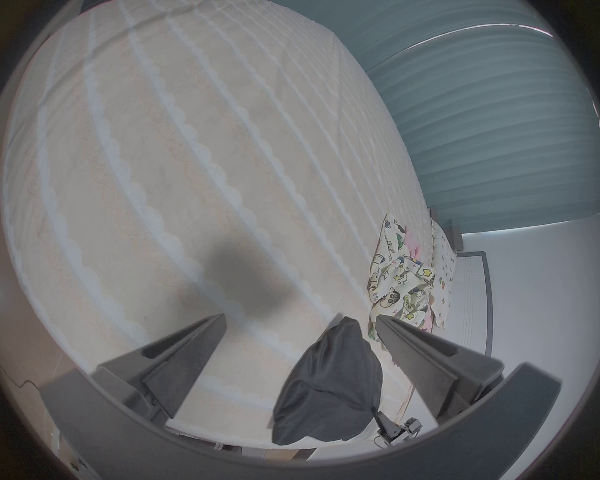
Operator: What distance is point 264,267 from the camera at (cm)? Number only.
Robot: 17.6
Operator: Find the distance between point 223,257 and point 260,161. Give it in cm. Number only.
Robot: 12.1
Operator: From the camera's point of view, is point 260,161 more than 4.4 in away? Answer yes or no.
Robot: yes
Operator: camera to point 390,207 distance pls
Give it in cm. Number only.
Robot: 43.9
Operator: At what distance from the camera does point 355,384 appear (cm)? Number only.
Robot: 23.0
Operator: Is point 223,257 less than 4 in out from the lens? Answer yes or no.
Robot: no
